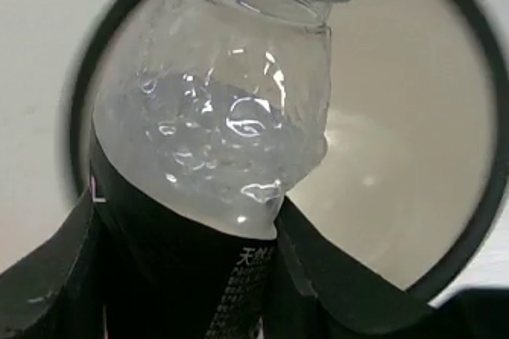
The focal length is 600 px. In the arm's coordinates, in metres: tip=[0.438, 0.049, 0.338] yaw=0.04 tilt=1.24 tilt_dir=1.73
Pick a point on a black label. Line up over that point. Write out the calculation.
Black label: at (184, 280)
Going straight down, the gripper lands at: (186, 202)
Error right in the picture ~ 0.009 m
Error up in the picture ~ -0.021 m
Picture right, in the arm's axes = (cos(yaw), sin(yaw)) = (cos(0.04), sin(0.04)) = (0.999, 0.040)
Picture up, in the arm's axes = (-sin(yaw), cos(yaw)) = (-0.040, 0.999)
Move = error right * picture right + error up * picture up = 0.009 * (0.999, 0.040) + (-0.021) * (-0.040, 0.999) = (0.010, -0.021) m
New position = tip + move = (0.438, 0.049) + (0.010, -0.021) = (0.448, 0.028) m
Distance to move = sqrt(0.010**2 + (-0.021)**2) = 0.023 m
Lined up to begin with (within 0.02 m)? 0.023 >= 0.02, so no
